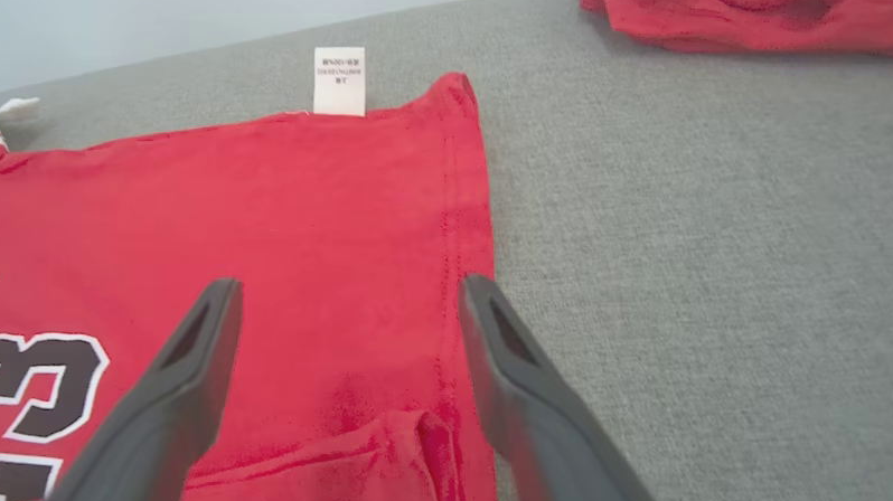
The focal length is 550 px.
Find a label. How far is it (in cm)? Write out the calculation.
Pixel: (340, 90)
Opposite edges: (339, 47), (339, 114)
Apparent size = 114 - 47 = 67 px
Physical size ≈ 3.2 cm
Distance = focal length * physical size / apparent size = 550 * 3.2 / 67 = 26.3 cm
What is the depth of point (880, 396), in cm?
15.2
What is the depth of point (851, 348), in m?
0.162
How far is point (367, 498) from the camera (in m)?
0.153
